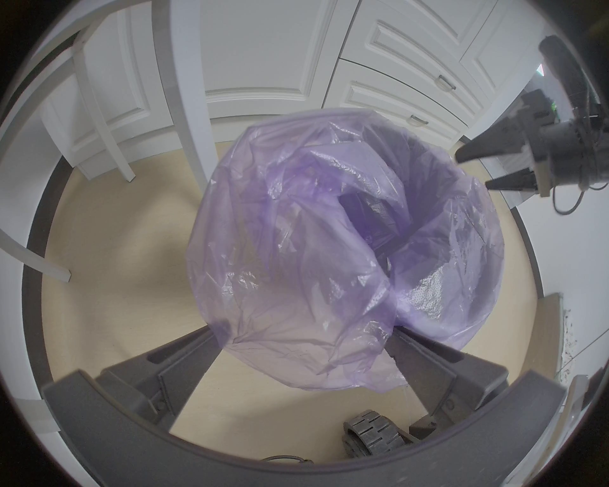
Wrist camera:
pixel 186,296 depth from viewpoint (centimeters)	25.2
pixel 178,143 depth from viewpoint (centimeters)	35.2
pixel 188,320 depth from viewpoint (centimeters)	23.7
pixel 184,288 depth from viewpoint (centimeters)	25.6
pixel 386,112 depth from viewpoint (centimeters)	41.9
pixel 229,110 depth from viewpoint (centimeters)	32.2
